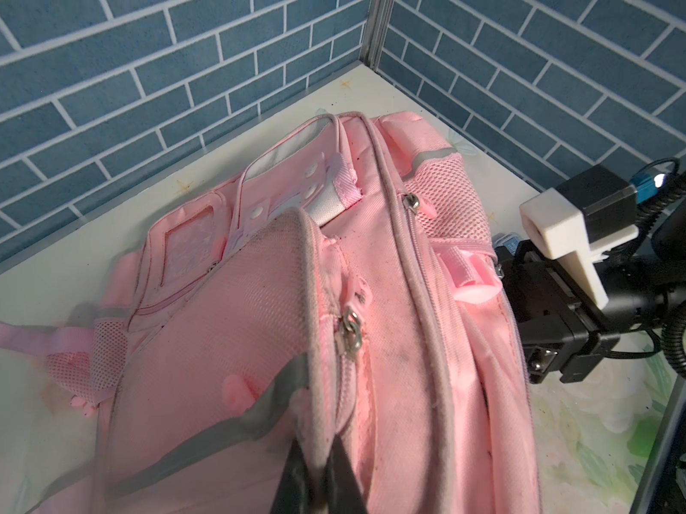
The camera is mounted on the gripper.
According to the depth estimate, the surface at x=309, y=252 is 117 millimeters from the camera.
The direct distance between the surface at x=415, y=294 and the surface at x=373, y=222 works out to 54 millimeters.
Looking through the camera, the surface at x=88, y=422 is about 275 millimeters away.
